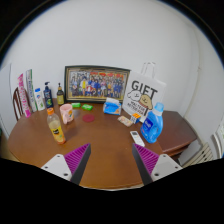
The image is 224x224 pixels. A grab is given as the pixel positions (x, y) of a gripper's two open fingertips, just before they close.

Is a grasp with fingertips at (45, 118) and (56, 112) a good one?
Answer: Yes

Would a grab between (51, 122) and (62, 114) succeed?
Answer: No

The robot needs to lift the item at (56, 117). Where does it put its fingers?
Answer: [[44, 117], [58, 115]]

